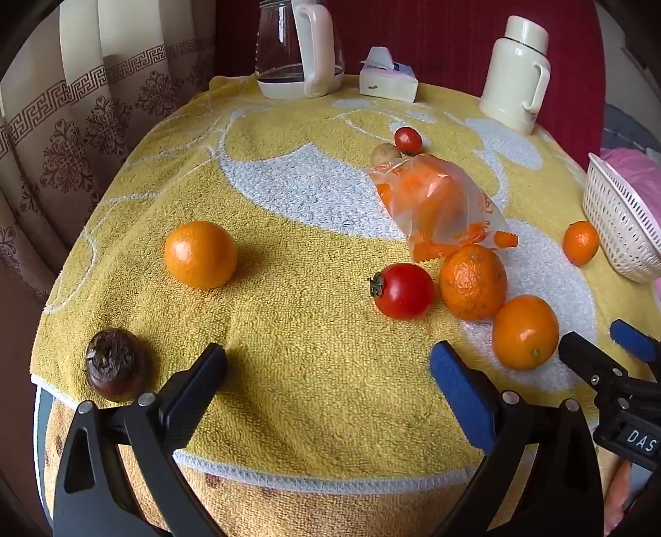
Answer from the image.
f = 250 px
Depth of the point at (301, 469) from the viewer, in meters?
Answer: 0.08m.
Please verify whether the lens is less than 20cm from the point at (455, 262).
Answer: Yes.
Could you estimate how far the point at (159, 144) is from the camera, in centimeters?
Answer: 24cm.
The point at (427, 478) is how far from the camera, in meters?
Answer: 0.08m.
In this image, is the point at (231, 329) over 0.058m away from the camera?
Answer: Yes.
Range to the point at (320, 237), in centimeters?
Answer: 16cm.
